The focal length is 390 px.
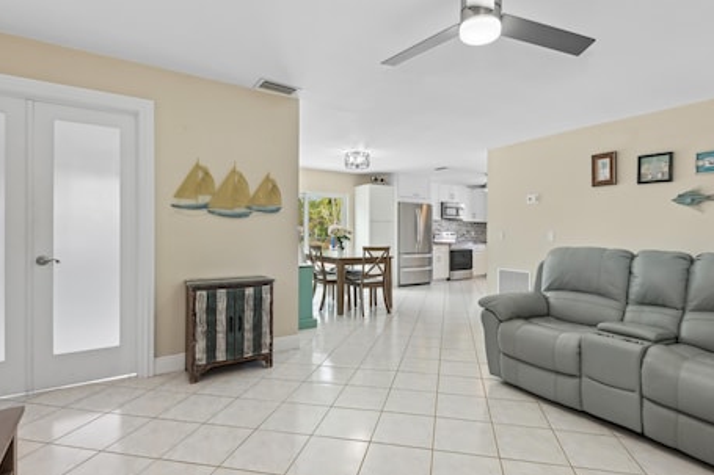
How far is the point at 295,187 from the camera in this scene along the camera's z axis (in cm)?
383

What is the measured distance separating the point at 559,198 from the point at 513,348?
8.74ft

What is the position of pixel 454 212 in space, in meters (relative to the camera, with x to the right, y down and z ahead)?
(2.35, -0.59, 9.18)

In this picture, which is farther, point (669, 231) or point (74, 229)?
point (669, 231)

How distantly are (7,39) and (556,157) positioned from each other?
5.07 m

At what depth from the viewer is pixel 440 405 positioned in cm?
254

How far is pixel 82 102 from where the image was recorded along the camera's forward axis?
2.95 metres

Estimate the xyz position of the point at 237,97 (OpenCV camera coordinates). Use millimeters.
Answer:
(-1012, -1207, 3530)

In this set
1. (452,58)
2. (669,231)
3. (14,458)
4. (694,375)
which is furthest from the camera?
(669,231)

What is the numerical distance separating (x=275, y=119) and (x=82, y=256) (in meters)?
1.87

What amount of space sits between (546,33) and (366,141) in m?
3.53

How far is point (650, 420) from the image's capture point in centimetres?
195

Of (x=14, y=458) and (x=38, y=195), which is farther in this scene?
(x=38, y=195)

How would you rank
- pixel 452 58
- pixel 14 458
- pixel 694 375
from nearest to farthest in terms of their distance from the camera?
pixel 14 458
pixel 694 375
pixel 452 58

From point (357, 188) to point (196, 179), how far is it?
5012 millimetres

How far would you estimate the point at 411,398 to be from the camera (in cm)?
264

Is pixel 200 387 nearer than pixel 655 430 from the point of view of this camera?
No

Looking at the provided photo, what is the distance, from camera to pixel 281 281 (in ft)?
12.4

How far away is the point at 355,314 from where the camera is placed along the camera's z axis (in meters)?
5.49

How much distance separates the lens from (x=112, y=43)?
9.27 feet

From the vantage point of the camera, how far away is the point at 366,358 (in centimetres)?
353

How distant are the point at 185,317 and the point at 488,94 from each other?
127 inches

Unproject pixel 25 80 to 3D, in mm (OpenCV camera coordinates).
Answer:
(-2131, -1016, 2762)
